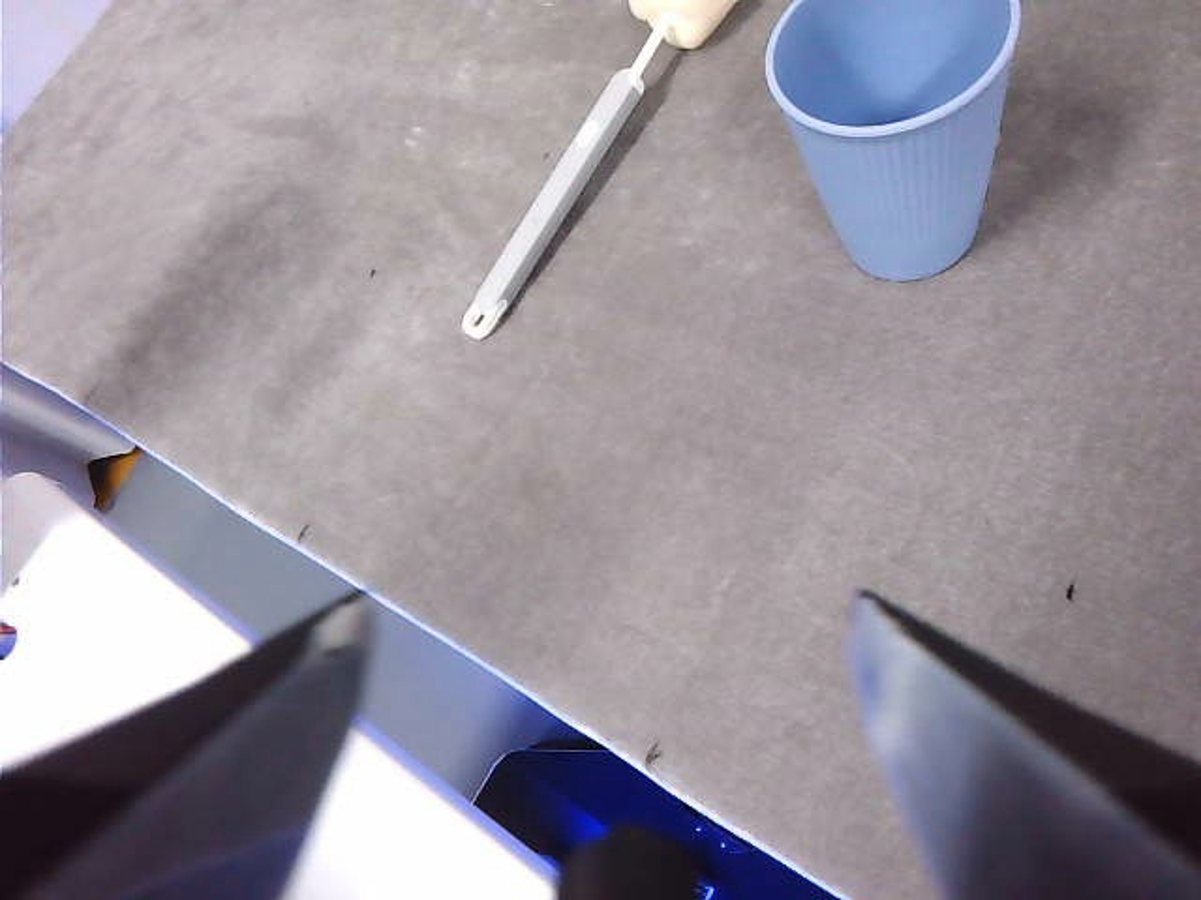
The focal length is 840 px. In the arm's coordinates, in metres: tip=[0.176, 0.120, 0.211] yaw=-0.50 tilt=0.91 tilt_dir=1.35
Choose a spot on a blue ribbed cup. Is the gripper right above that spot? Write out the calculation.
Blue ribbed cup: at (886, 85)
Going straight down, the gripper lands at: (796, 776)
Offset right in the picture ≈ 0.068 m
Offset up in the picture ≈ 0.249 m
Picture right, in the arm's axes = (cos(yaw), sin(yaw)) = (cos(-0.50), sin(-0.50)) = (0.878, -0.479)
Picture up, in the arm's axes = (-sin(yaw), cos(yaw)) = (0.479, 0.878)
Move = offset right · picture right + offset up · picture up = 0.068 · (0.878, -0.479) + 0.249 · (0.479, 0.878) = (0.179, 0.186) m
Target = tip + move = (0.176, 0.120) + (0.179, 0.186) = (0.355, 0.306) m
Distance to move = √(0.179² + 0.186²) = 0.258 m
Lined up (within 0.02 m)? 0.258 ≥ 0.02, so no
